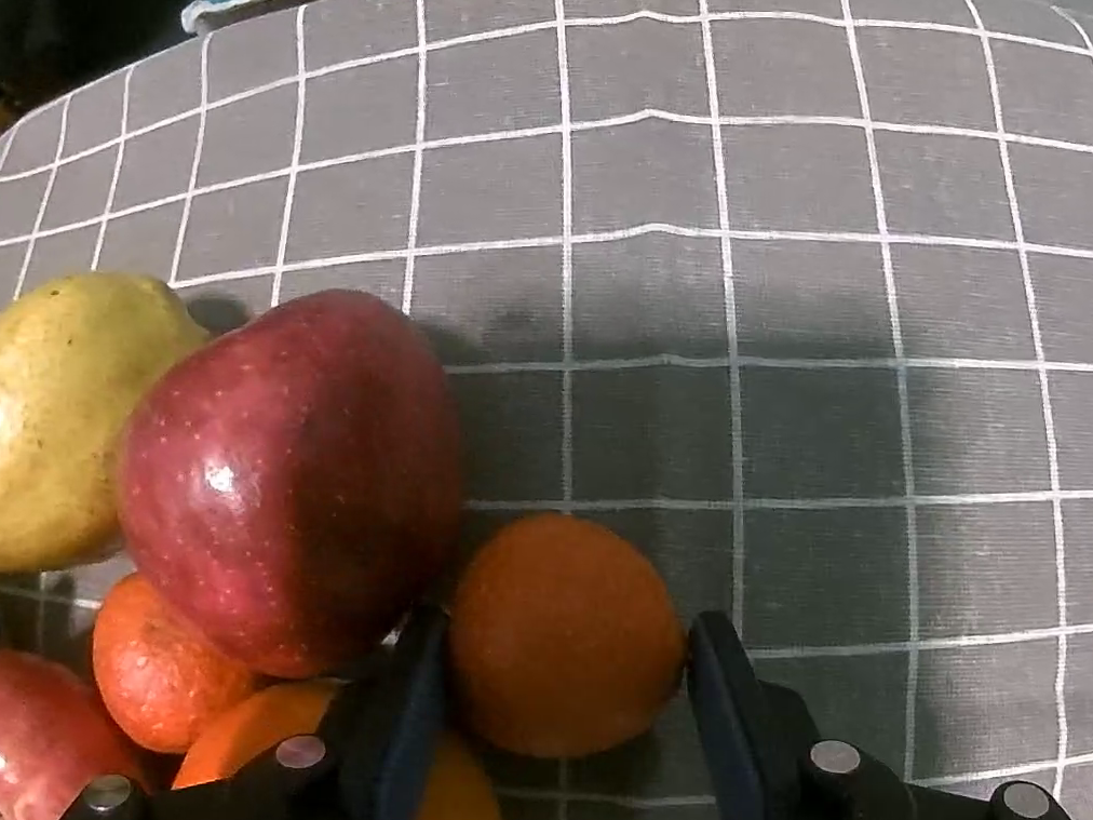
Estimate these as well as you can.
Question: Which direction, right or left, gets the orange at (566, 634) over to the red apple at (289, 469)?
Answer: Left

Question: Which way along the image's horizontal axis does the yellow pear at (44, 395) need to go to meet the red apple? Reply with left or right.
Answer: Right

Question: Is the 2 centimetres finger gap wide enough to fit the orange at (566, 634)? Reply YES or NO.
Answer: NO

